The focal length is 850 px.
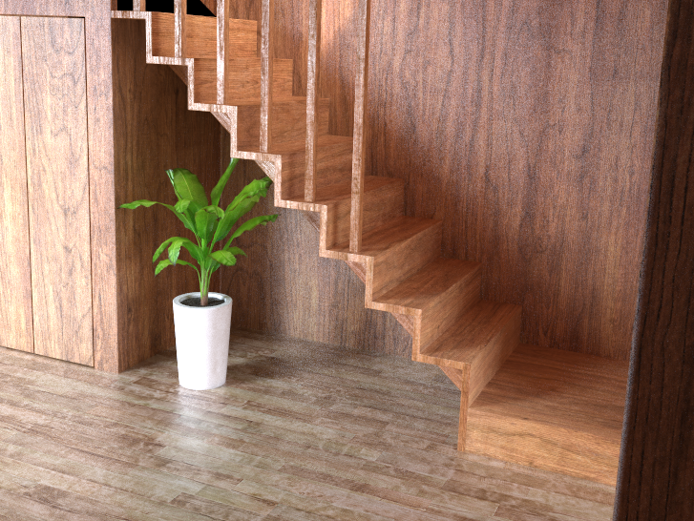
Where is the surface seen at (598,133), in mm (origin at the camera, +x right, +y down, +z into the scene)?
(1073, -544, 3568)

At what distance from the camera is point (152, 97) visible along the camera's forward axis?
381cm

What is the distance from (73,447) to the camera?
10.4 ft

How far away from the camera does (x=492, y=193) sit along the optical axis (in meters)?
3.82

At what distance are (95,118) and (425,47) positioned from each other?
4.87 ft

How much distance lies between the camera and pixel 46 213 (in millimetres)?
3857

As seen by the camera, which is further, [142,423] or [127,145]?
[127,145]

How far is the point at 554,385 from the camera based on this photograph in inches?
135

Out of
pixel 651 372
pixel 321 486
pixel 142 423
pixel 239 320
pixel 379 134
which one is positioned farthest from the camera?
pixel 239 320

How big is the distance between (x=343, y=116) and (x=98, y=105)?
113 cm

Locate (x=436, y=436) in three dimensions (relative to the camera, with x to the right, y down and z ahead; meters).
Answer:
(0.35, 0.69, 3.35)

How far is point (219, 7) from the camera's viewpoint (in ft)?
10.8

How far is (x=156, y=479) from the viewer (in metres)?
2.97

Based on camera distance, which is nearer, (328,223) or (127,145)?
(328,223)

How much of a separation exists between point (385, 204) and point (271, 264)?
86cm

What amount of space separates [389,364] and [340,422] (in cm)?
69

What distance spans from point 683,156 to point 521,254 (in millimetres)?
3550

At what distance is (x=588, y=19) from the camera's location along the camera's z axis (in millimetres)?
3487

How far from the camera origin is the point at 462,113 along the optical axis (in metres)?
3.80

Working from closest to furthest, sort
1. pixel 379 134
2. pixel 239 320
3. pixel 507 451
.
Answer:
pixel 507 451 < pixel 379 134 < pixel 239 320

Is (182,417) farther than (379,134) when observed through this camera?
No

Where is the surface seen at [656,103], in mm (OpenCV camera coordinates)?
(1281, -650, 3444)

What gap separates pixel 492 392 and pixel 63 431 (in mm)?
1658
